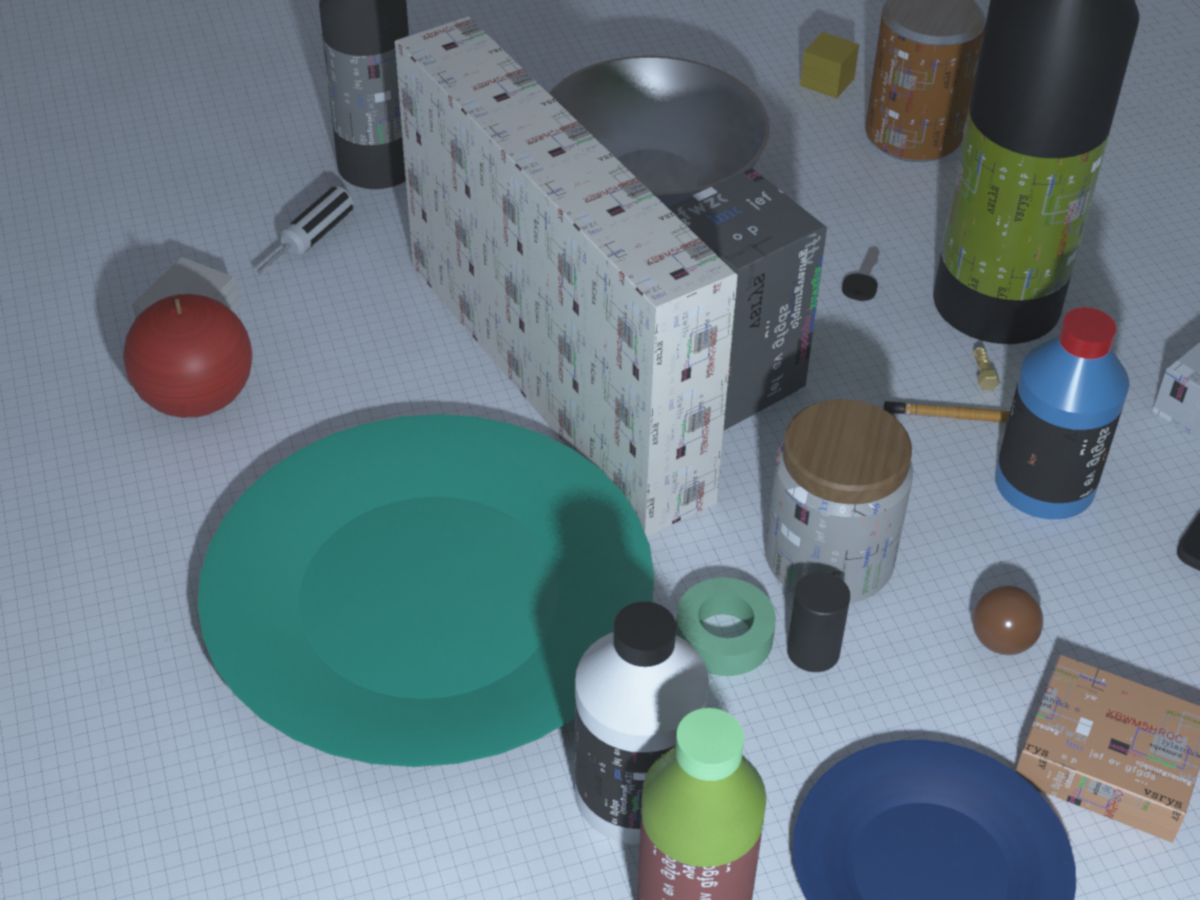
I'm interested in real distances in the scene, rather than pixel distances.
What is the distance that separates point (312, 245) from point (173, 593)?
1.017 ft

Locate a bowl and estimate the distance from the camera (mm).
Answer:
[669,120], 1357 mm

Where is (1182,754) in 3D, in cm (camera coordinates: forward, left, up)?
(95.5, -30.8, -16.1)

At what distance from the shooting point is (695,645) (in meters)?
1.01

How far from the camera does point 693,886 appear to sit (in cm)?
84.4

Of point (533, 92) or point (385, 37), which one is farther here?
point (385, 37)

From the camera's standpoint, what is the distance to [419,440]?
112.4cm

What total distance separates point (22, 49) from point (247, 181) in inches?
10.24

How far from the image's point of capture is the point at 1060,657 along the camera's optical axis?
3.273ft

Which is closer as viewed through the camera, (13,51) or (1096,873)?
(1096,873)

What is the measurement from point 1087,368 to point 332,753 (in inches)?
18.73

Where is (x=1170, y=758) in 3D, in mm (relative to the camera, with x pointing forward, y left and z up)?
(953, -301, -163)

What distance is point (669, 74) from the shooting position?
1351 mm

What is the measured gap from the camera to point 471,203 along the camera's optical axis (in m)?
1.12

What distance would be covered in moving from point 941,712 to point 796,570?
114 mm

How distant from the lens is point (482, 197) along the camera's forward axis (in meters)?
1.10

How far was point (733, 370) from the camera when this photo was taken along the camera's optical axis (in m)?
1.12

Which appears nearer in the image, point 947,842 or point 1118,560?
point 947,842

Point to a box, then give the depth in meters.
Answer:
(1114, 748), 0.957 meters
